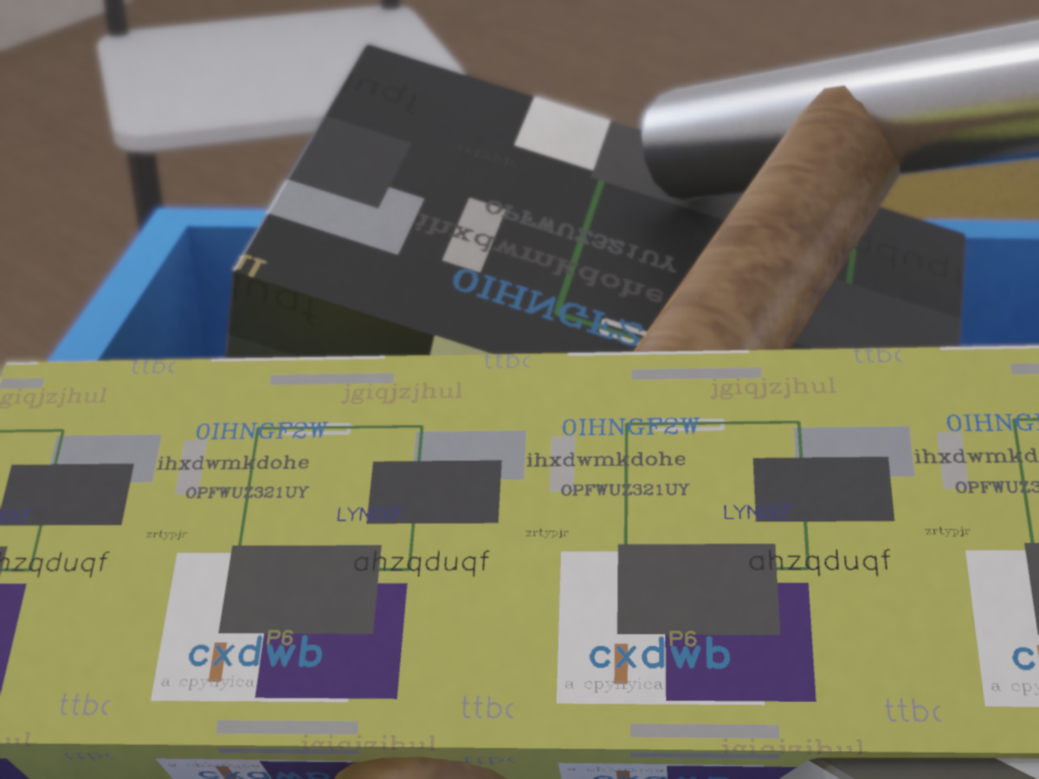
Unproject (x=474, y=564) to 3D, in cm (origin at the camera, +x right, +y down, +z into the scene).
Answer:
(-0.8, 2.9, 25.4)

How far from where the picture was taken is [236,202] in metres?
2.77

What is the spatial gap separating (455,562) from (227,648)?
4.0 cm

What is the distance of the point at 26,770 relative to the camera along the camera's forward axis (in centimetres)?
25.6

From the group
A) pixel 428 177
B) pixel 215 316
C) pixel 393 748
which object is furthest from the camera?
pixel 215 316

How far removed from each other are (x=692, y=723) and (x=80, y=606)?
4.06 inches

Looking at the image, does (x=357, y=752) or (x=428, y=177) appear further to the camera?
(x=428, y=177)

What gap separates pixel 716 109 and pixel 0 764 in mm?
204

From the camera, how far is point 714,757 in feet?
0.78

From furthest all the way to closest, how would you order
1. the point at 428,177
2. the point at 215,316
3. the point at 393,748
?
the point at 215,316 > the point at 428,177 > the point at 393,748

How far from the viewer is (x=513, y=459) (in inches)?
10.40

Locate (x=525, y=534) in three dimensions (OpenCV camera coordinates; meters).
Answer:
(0.001, 0.024, 0.256)

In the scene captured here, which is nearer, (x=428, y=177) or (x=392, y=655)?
(x=392, y=655)

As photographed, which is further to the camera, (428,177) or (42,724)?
(428,177)

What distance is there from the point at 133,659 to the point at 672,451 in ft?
0.32

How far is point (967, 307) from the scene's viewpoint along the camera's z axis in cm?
45.6

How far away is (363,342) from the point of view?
0.33 meters

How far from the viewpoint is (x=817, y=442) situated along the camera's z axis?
26.0cm

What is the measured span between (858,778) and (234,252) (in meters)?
0.29

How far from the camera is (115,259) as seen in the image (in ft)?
8.40

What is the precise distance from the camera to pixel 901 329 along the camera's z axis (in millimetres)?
359

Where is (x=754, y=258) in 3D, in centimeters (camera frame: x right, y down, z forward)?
(4.5, -2.5, 29.6)
